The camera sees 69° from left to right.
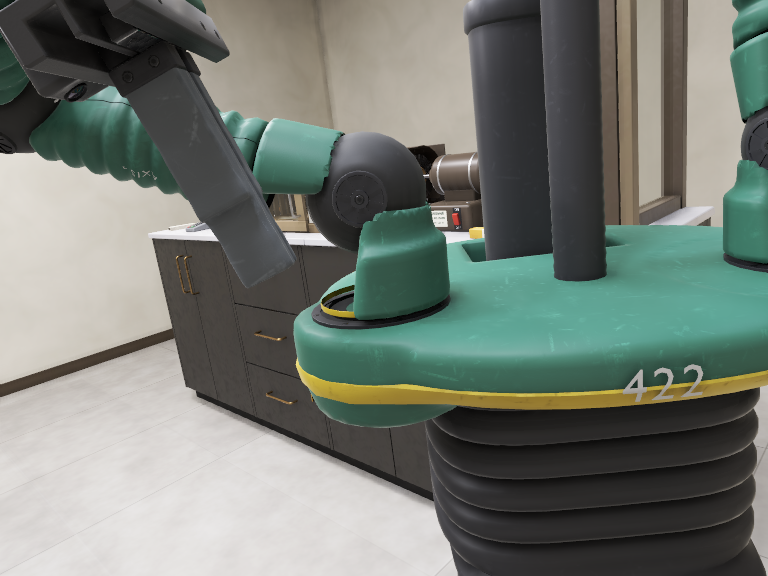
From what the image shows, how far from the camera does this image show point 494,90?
635mm

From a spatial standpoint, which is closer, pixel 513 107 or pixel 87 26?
pixel 87 26

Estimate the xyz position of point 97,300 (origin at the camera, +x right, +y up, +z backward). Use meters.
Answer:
(-2.021, -0.088, -3.912)

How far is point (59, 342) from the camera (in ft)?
12.334

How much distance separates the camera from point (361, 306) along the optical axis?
0.462 metres

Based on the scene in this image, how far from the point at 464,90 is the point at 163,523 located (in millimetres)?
3536

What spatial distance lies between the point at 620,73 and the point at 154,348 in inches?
149.51

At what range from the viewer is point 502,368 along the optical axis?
40.4 cm

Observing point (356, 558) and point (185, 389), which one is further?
point (185, 389)

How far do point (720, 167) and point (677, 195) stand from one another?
2005mm

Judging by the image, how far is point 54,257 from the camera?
3.696 metres

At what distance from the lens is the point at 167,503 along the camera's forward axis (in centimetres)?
215.6

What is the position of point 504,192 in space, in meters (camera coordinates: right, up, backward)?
(0.144, 0.114, -0.663)

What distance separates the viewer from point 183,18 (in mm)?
235

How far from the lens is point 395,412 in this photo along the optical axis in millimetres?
465

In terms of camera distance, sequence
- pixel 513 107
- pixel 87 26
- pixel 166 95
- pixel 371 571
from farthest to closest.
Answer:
pixel 371 571, pixel 513 107, pixel 166 95, pixel 87 26

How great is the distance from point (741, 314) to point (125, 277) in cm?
422.0

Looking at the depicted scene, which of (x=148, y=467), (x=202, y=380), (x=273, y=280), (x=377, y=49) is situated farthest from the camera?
(x=377, y=49)

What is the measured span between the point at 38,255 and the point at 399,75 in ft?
9.911

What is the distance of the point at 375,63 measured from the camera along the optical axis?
4.766 m

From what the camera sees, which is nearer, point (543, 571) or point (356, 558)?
point (543, 571)

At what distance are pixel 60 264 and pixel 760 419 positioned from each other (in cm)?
403.1

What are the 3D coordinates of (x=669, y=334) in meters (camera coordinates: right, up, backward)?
(0.202, -0.033, -0.392)
